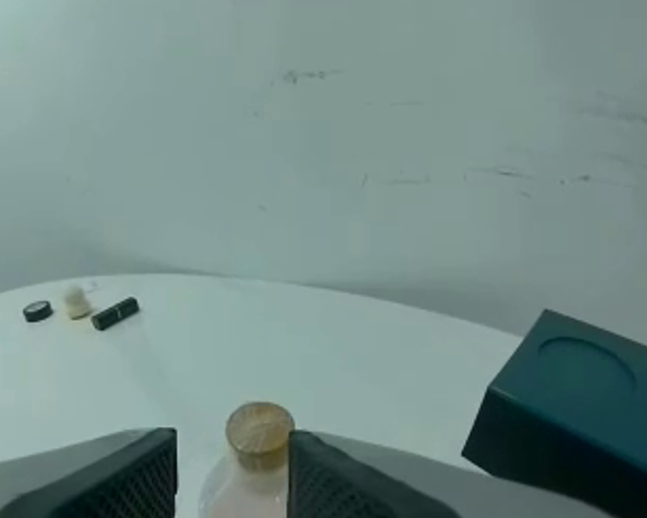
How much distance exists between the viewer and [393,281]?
483mm

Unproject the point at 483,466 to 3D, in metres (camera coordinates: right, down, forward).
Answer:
(0.126, 0.147, 0.209)

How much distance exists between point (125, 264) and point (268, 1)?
57.5cm

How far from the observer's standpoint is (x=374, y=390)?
292mm

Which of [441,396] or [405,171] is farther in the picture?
[405,171]

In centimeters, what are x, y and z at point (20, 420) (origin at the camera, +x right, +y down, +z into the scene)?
(-29.0, 16.2, 19.6)

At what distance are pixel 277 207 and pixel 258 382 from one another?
28.2cm

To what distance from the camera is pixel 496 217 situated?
16.71 inches

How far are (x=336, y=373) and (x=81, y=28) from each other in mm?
783

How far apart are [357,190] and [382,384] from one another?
26.5 centimetres

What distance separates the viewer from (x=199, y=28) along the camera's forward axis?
1.380 ft

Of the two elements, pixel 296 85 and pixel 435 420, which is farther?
pixel 296 85

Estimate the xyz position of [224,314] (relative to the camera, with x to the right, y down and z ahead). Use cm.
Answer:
(-13.5, 7.8, 42.0)

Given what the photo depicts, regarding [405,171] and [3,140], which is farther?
[3,140]

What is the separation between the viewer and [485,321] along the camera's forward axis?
0.47 m

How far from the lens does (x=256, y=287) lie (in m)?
0.51

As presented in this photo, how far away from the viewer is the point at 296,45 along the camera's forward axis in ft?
1.34

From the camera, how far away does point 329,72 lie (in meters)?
0.41

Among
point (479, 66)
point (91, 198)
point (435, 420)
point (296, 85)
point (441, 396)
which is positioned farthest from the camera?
point (91, 198)

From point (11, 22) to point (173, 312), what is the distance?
0.92 m

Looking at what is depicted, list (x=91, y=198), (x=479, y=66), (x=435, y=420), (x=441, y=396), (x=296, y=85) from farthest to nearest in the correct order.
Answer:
(x=91, y=198)
(x=296, y=85)
(x=479, y=66)
(x=441, y=396)
(x=435, y=420)

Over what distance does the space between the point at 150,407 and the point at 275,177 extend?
1.183ft

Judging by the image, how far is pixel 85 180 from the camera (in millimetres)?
563
